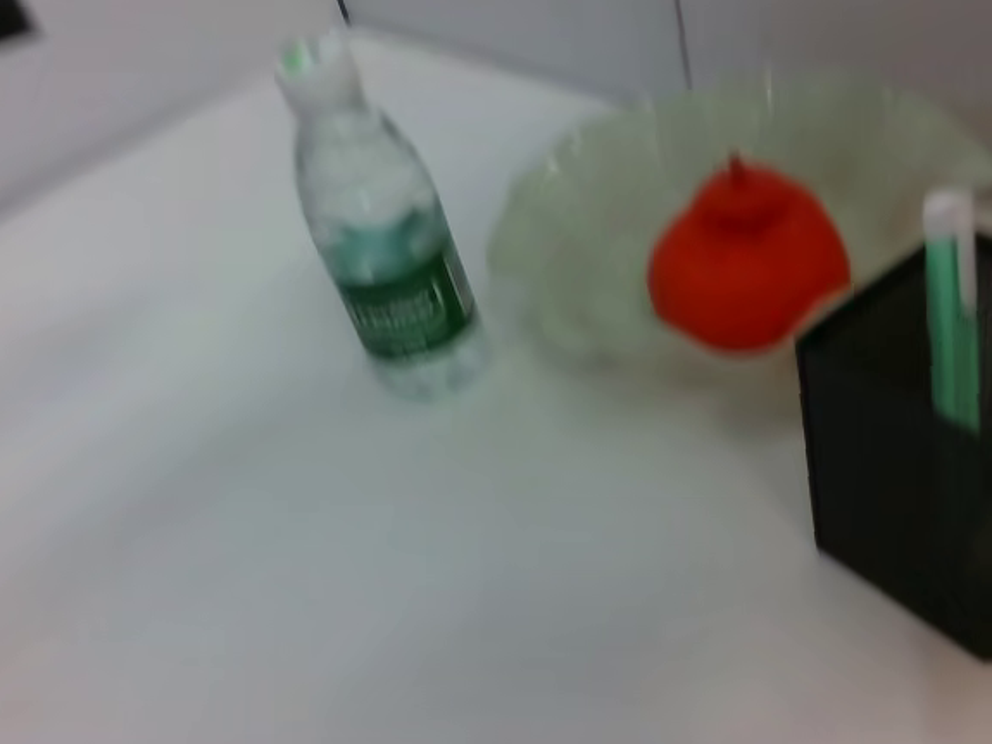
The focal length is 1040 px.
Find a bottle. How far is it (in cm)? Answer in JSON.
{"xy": [373, 211], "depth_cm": 44.3}
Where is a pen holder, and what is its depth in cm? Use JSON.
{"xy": [897, 479], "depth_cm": 31.6}
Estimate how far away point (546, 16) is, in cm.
68.9
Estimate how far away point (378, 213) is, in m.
0.444
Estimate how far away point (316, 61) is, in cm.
40.3
